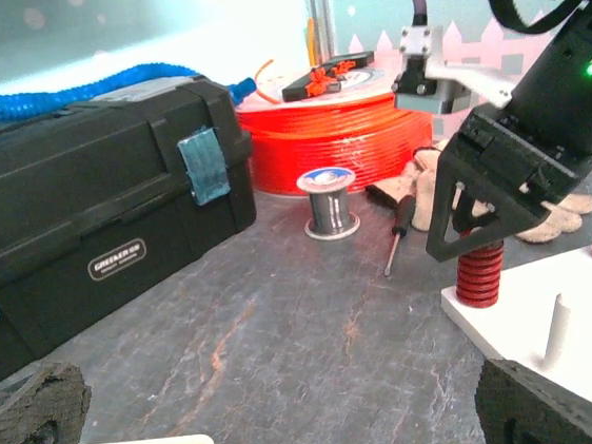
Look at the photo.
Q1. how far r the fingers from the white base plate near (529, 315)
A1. ~270 mm

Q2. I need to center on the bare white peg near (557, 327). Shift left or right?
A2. right

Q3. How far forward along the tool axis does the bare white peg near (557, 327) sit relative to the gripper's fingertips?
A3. ~125 mm

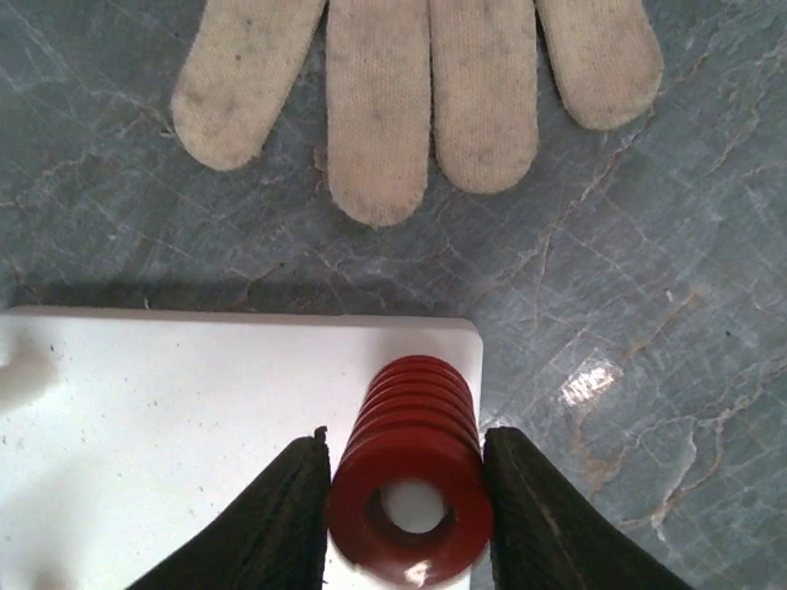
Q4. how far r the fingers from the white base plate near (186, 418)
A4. ~85 mm

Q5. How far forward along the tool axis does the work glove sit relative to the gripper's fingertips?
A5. ~79 mm

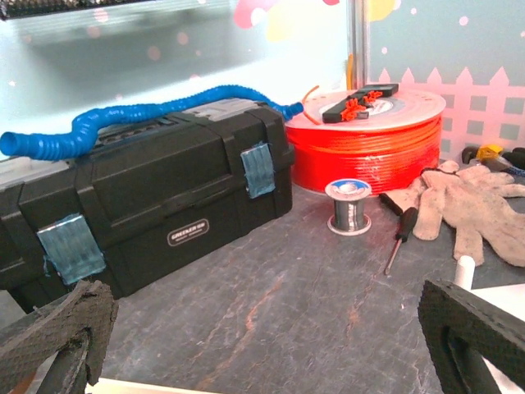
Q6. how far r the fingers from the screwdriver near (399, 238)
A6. ~391 mm

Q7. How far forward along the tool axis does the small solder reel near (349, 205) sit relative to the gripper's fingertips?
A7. ~341 mm

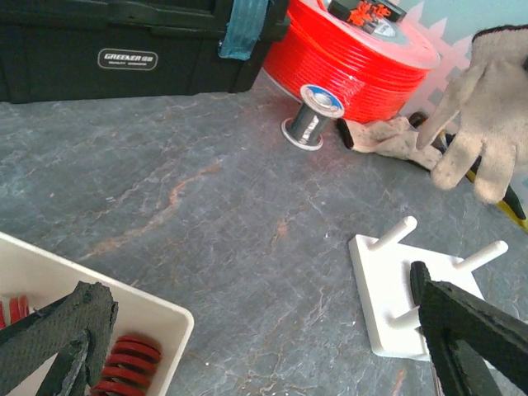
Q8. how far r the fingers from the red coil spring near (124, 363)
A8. ~136 mm

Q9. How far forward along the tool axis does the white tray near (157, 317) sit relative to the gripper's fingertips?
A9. ~62 mm

